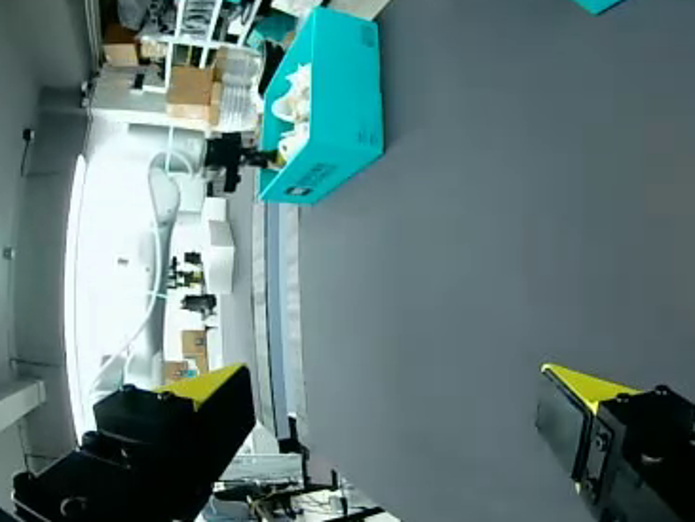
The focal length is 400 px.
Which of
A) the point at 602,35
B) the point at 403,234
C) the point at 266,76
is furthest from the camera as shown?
the point at 266,76

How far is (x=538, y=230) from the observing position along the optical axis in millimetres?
379

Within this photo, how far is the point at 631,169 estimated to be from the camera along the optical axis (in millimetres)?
276

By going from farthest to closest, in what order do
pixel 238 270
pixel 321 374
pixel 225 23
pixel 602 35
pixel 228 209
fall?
pixel 225 23
pixel 228 209
pixel 238 270
pixel 321 374
pixel 602 35

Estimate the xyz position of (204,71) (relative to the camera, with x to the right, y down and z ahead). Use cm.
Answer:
(-114.4, -141.8, 268.1)

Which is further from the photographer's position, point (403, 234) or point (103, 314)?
point (103, 314)

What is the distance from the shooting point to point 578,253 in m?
0.332

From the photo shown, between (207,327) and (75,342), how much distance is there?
1.790 metres

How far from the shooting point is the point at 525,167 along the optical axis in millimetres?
393

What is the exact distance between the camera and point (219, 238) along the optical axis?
220.6cm

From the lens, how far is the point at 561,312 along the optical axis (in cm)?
35.1

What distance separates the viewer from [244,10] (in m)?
3.255

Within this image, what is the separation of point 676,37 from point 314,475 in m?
2.265

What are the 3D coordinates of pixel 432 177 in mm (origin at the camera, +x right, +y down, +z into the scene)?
(119, -118, 548)

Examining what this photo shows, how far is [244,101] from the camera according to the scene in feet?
9.193

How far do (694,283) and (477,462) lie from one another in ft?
1.131

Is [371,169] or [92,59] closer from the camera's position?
[371,169]

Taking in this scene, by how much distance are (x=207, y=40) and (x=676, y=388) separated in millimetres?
4507

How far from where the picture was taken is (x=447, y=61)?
51.2cm

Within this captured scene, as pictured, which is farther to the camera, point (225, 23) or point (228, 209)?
point (225, 23)

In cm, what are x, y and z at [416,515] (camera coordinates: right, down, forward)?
(10.1, 43.2, 56.7)

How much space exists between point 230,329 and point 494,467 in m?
2.049

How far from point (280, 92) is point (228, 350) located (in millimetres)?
1854
